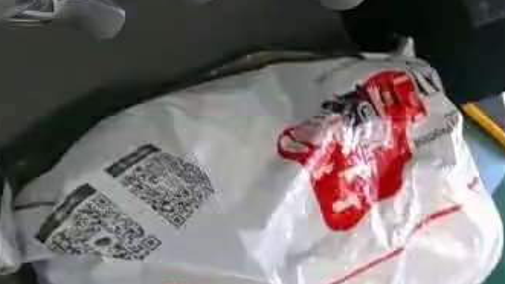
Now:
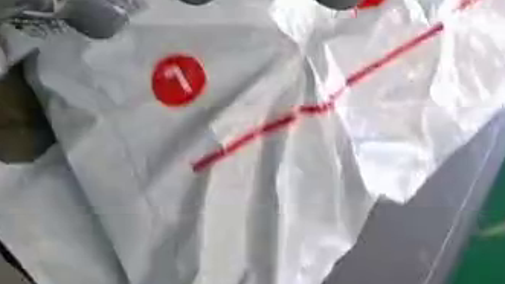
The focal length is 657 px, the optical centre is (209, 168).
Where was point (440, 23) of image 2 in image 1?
[399, 248]
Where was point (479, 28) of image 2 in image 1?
[432, 247]
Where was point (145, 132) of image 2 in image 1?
out of view
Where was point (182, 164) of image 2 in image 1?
out of view
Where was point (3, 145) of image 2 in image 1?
out of view
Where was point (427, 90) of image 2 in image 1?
out of view
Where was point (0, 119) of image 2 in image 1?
out of view
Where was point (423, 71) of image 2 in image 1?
out of view
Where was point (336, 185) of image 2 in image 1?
out of view
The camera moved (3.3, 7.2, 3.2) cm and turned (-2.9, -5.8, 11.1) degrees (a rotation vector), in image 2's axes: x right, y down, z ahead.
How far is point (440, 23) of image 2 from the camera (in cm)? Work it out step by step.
Match in image 1: (399, 248)
Lens distortion: small
Without the rotation = (399, 248) rotated by (2.9, 5.8, -11.1) degrees = (481, 171)
Parallax in y = 171 - 23 = 148 px
Pixels from centre = 171 - 168 = 3 px
Depth = (focal length · move down - pixels from centre · move ahead) / parallax = (657 · 7.2 - 3 · 3.2) / 148 = (4730.4 - 9.6) / 148 = 4720.8 / 148 = 31.9 cm
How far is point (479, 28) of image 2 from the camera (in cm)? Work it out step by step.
Match in image 1: (432, 247)
Lens distortion: small
Without the rotation = (432, 247) rotated by (2.9, 5.8, -11.1) degrees = (516, 164)
Parallax in y = 164 - 28 = 136 px
Pixels from centre = 164 - 168 = -4 px
Depth = (focal length · move down - pixels from centre · move ahead) / parallax = (657 · 7.2 - (-4) · 3.2) / 136 = (4730.4 - (-12.8)) / 136 = 4743.2 / 136 = 34.9 cm
